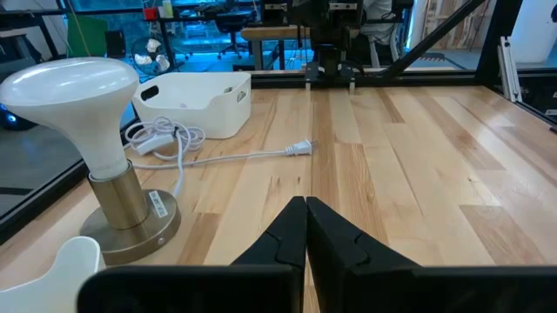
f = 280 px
[INFO] distance between the surface at (65, 205) and the surface at (511, 156): 599 mm
[INFO] the surface at (429, 160) distance from lens: 397 mm
[INFO] distance from the surface at (403, 141) to the surface at (311, 202): 398 mm
[INFO] spatial distance the surface at (429, 160) to the surface at (285, 228): 383 mm
[INFO] distance camera to the surface at (311, 202): 100 mm
